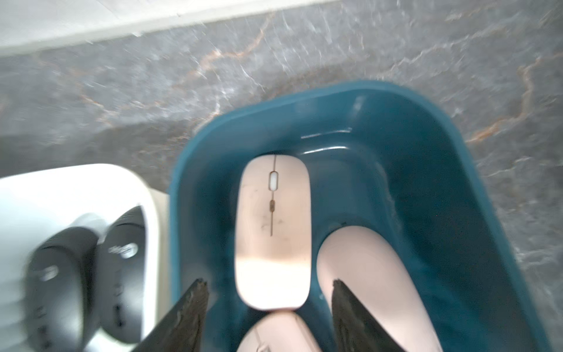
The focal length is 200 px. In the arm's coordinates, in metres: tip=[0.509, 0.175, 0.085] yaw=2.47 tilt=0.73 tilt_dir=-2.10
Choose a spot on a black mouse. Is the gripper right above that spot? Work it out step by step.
Black mouse: at (61, 321)
Where the gripper would land: (280, 271)
Gap right in the image ≈ -0.165 m
Gap up in the image ≈ -0.038 m
Image right, in the arm's axes = (cos(yaw), sin(yaw)) = (cos(2.47), sin(2.47)) = (-0.783, 0.622)
Image up, in the arm's axes = (-sin(yaw), cos(yaw)) = (-0.622, -0.783)
Move = gap right * image right + gap up * image up = -0.165 * (-0.783, 0.622) + (-0.038) * (-0.622, -0.783) = (0.153, -0.073) m
Goal = tip + move = (0.509, 0.175) + (0.153, -0.073) = (0.662, 0.102) m
Length of the move = sqrt(0.153^2 + (-0.073)^2) = 0.170 m
Lined up (within 0.02 m)? 0.170 >= 0.02, so no
